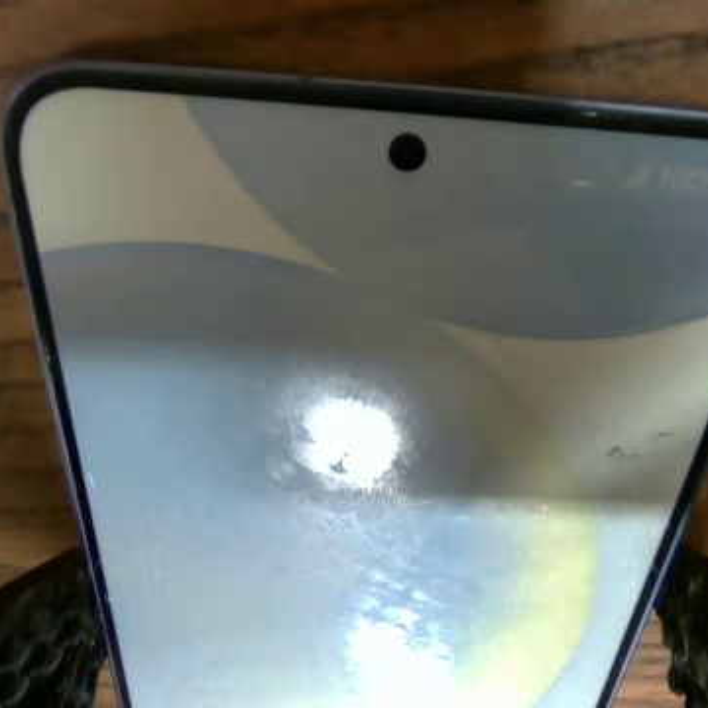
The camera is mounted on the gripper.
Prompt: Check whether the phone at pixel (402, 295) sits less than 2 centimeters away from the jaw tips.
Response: no

